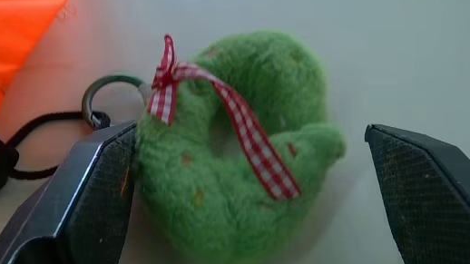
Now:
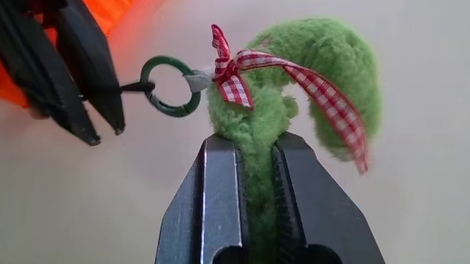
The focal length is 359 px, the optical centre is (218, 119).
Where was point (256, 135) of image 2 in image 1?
moved
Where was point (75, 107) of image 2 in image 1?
moved
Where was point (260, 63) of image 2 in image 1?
moved
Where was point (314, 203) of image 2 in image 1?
on the gripper
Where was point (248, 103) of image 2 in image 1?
moved
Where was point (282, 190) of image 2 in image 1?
on the gripper
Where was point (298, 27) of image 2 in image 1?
moved
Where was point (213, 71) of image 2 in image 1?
on the gripper
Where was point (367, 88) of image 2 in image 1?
moved
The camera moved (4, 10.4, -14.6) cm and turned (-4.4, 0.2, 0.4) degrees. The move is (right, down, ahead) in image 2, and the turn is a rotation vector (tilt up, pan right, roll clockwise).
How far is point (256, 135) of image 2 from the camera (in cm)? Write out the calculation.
In image 1: it moved, so can't triangulate
Estimated depth ≈ 8.3 cm
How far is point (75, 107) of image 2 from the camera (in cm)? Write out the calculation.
In image 1: it moved, so can't triangulate
Estimated depth ≈ 13.1 cm
